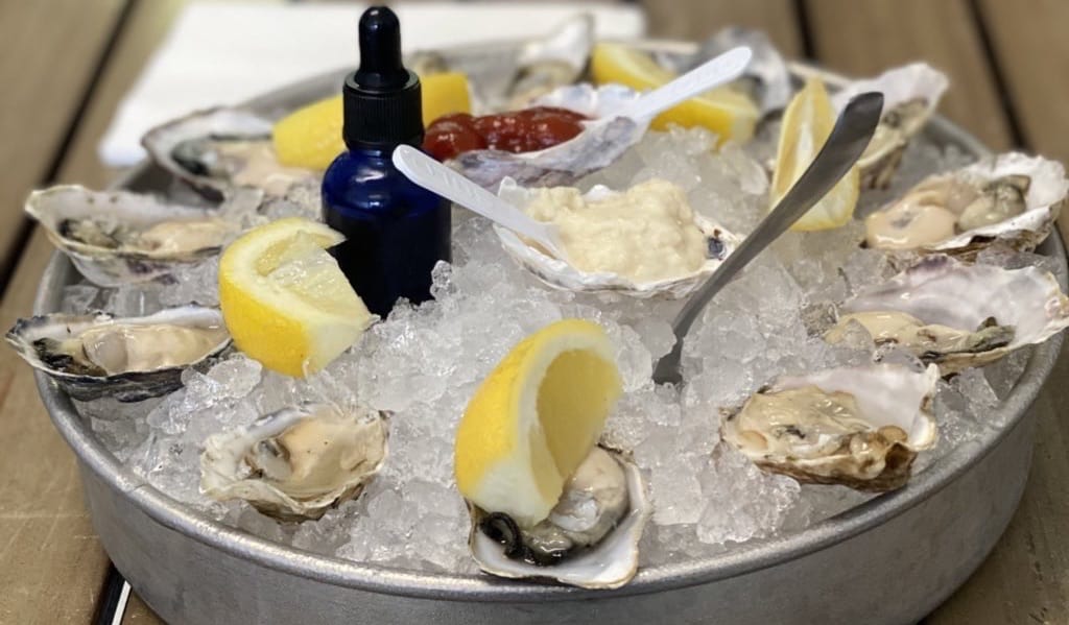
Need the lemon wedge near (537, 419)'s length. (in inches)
I'd say 2.4in.

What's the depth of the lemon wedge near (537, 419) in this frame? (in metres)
Maybe 0.534m.

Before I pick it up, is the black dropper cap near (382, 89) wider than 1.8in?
no

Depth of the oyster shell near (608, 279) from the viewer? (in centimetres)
Looks like 59.1cm.

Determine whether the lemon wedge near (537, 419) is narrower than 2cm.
no

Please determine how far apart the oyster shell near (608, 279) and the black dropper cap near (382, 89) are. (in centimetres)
Around 9.3cm.

